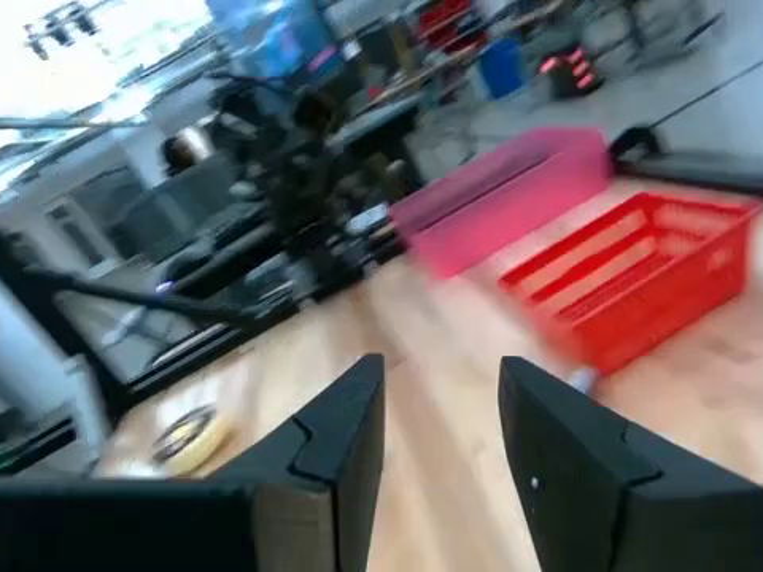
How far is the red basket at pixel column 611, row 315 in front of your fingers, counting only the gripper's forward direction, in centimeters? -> about 20.0 cm
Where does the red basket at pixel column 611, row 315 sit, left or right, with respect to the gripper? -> right
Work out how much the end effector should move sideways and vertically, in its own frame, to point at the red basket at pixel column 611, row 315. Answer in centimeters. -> 12.4 cm right / 7.2 cm down
